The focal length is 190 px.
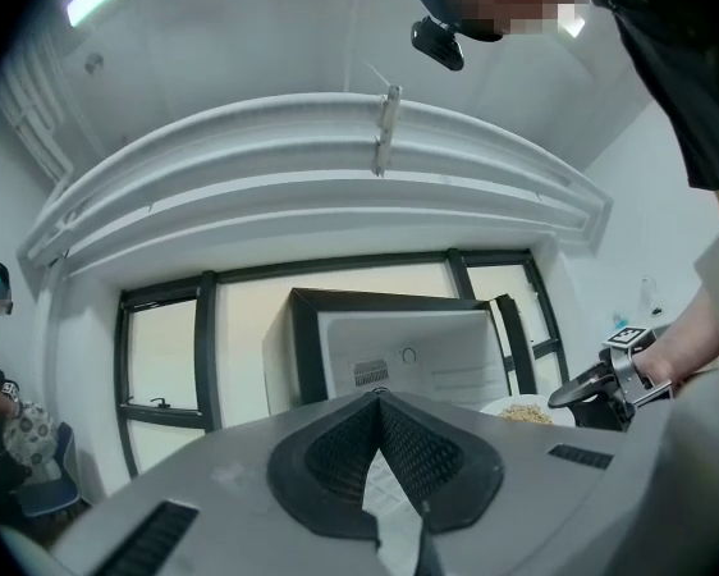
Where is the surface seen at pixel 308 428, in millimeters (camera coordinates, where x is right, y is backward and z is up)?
(-22, -69, -58)

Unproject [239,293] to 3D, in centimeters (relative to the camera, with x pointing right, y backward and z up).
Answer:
(-75.9, -113.5, -2.9)

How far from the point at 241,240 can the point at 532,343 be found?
83.36 inches

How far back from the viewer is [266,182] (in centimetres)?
87.5

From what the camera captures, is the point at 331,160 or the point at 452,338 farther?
the point at 331,160

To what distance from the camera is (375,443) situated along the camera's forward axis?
0.304 ft

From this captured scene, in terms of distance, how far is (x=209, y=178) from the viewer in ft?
2.348

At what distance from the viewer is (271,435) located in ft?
0.204

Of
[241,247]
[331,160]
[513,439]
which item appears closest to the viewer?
[513,439]

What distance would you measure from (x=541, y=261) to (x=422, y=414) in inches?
80.70

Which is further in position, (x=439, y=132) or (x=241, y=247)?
(x=241, y=247)

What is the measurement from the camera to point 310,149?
0.736m

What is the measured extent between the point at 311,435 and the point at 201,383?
1.275m

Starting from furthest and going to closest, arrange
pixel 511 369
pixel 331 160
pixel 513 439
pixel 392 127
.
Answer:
pixel 331 160, pixel 392 127, pixel 511 369, pixel 513 439

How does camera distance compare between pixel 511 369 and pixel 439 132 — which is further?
pixel 439 132

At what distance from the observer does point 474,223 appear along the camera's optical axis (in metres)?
1.094

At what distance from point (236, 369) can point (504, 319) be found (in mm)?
1265

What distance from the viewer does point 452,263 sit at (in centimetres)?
127.9

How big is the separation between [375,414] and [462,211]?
4.406ft

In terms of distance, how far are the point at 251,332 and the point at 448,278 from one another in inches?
52.85

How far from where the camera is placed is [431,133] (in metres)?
0.728

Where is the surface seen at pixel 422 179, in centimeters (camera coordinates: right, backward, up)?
(34.9, -99.0, 61.8)

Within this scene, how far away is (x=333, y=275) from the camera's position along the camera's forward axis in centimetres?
122.6
